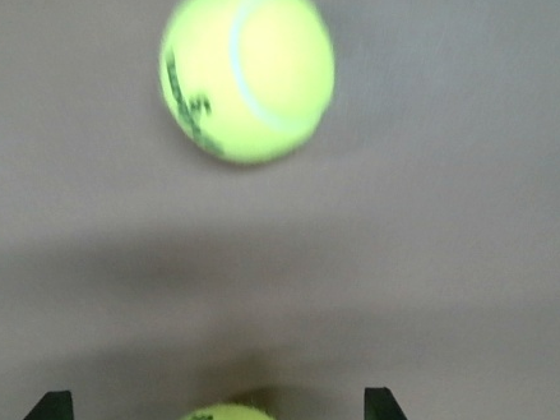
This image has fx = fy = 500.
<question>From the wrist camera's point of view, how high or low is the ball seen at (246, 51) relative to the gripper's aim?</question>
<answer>Up: 11.5 centimetres</answer>
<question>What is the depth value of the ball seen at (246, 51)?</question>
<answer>16.5 centimetres</answer>
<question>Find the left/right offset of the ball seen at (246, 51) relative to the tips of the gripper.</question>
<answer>Right: 0.9 centimetres</answer>
